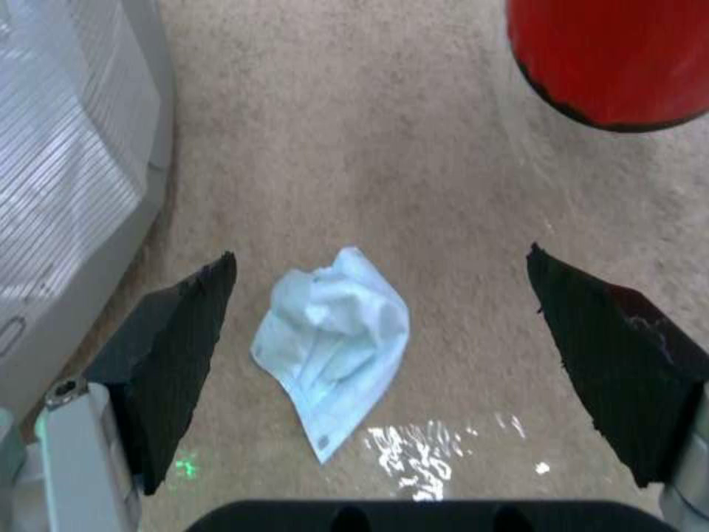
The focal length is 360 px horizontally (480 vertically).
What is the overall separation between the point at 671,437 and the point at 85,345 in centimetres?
34.5

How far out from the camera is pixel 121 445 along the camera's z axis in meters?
0.07

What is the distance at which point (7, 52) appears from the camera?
0.18m

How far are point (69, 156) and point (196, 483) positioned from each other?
6.75 inches

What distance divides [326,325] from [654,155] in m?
0.36

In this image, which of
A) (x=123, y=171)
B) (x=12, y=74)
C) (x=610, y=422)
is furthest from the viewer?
(x=123, y=171)

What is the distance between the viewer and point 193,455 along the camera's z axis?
0.25 metres

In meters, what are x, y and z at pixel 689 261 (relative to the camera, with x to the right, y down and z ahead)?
(0.288, -0.003, 0.309)

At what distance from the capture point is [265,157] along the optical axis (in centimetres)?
35.9

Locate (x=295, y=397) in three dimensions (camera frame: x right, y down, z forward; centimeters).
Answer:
(-4.3, 7.0, 25.9)

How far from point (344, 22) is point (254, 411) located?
36.5 cm

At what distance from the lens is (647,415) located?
0.08 metres

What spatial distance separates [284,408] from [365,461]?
6.4 cm

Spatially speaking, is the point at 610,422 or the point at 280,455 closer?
the point at 610,422

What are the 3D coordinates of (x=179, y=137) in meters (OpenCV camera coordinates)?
(-0.182, -0.101, 0.370)

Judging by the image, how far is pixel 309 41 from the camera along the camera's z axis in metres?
0.43

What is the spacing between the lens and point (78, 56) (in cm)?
20.4

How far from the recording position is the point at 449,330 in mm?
285

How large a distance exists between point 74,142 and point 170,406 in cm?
18.6

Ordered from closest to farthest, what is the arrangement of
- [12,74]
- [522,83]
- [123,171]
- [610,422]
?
[610,422] → [12,74] → [123,171] → [522,83]

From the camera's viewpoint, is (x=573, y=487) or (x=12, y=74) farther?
(x=573, y=487)

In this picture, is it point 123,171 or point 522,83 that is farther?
point 522,83

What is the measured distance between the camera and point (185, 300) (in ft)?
0.30
